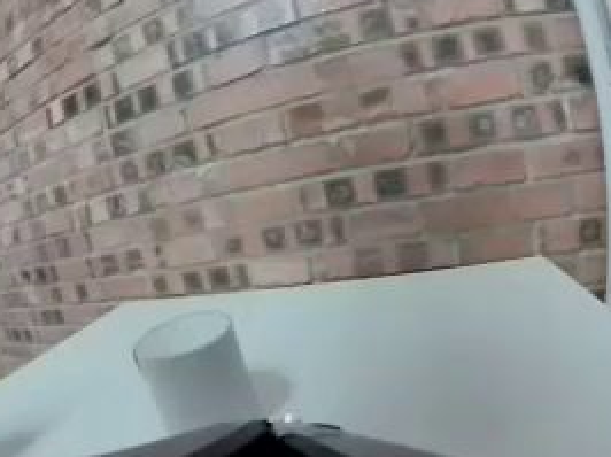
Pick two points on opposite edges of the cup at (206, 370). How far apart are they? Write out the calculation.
Actual size ≈ 7.7 cm
Opposite edges: (149, 389), (243, 358)
Size in pixels = √((243 − 149)² + (389 − 358)²) = 99 px
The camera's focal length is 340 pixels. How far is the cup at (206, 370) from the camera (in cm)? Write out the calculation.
Depth = focal length × actual size / size in pixels = 340 × 7.7 / 99 = 26.4 cm
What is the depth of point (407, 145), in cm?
49.2
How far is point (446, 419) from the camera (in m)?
0.232
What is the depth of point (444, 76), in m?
0.446
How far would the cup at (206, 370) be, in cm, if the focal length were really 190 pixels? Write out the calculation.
Depth = focal length × actual size / size in pixels = 190 × 7.7 / 99 = 14.8 cm
